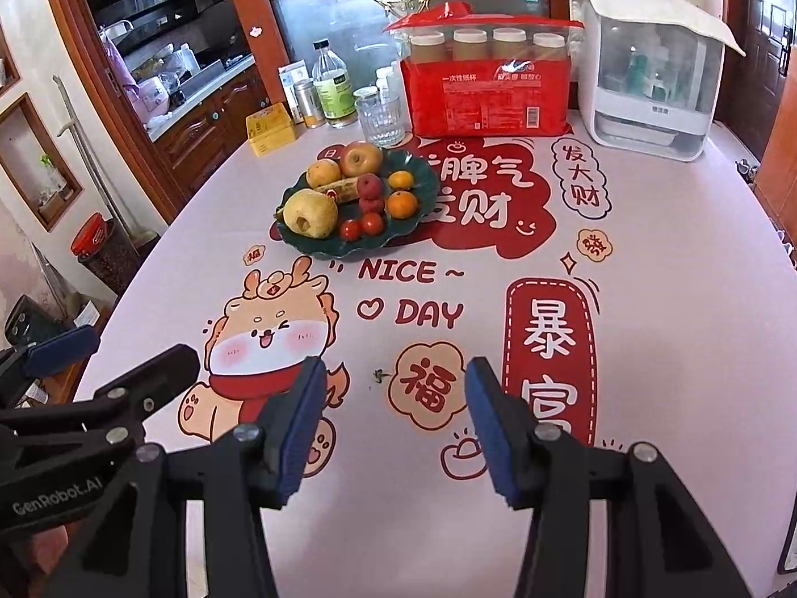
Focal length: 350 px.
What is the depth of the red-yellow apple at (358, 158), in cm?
52.5
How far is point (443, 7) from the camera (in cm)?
44.3
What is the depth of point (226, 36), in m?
1.62
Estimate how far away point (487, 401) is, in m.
0.10
